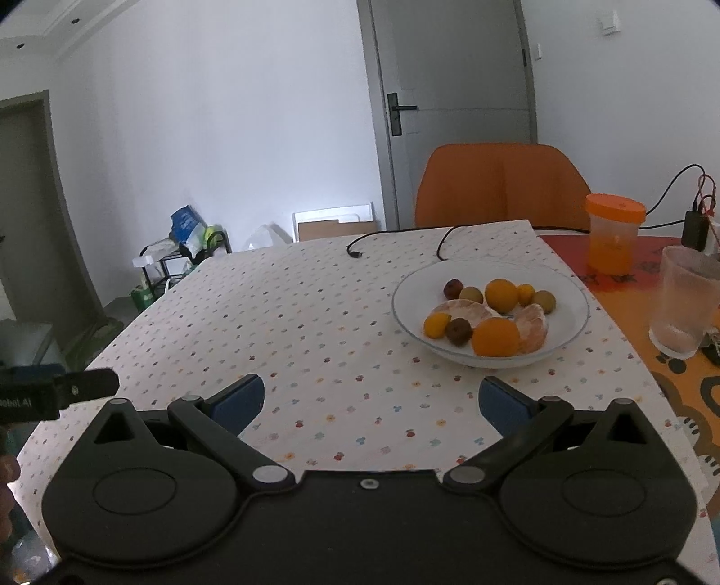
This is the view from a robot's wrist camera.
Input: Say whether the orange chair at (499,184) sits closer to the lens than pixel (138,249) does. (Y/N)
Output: Y
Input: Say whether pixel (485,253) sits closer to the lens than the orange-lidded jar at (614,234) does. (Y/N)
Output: N
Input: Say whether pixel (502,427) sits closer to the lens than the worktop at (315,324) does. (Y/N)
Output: Y
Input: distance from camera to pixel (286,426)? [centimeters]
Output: Its depth is about 25.9 cm.
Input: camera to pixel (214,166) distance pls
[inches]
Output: I'd estimate 68.9 in.
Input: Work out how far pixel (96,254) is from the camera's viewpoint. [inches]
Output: Roughly 81.9 in.
